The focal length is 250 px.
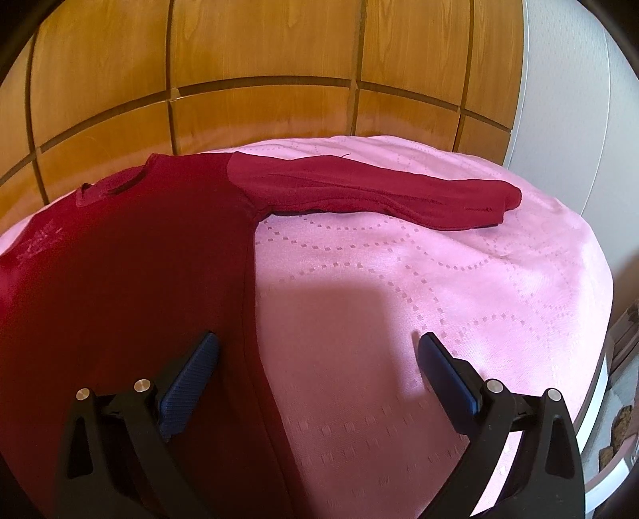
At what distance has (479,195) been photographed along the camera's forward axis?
23.1 cm

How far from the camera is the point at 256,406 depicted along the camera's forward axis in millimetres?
85

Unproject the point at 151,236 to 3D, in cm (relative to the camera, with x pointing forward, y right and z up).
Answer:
(15.2, -12.5, 2.3)

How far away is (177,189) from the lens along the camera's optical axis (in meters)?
0.207

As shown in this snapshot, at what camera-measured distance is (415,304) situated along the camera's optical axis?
0.444ft

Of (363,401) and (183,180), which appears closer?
(363,401)

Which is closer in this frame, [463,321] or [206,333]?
[206,333]

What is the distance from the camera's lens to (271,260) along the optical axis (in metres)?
0.159

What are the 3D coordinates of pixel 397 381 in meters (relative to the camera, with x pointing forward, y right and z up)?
(0.100, 0.036, -0.053)

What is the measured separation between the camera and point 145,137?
1.144 feet

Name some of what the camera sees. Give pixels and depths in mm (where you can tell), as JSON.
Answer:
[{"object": "dark red long-sleeved shirt", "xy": [132, 256], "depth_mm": 136}, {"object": "wooden panelled headboard", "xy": [260, 80], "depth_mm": 369}, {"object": "pink patterned bedspread", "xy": [459, 288], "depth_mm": 147}, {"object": "white wall", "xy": [567, 100]}]

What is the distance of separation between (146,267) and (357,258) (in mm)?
141

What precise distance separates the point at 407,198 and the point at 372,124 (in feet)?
1.341

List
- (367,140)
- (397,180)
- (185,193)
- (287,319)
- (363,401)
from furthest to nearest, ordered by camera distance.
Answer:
(367,140), (397,180), (185,193), (287,319), (363,401)

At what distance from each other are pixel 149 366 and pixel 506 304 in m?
0.220

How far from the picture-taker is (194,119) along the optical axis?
0.371 meters

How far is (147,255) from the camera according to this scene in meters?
0.138

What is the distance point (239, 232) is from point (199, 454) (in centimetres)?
14.1
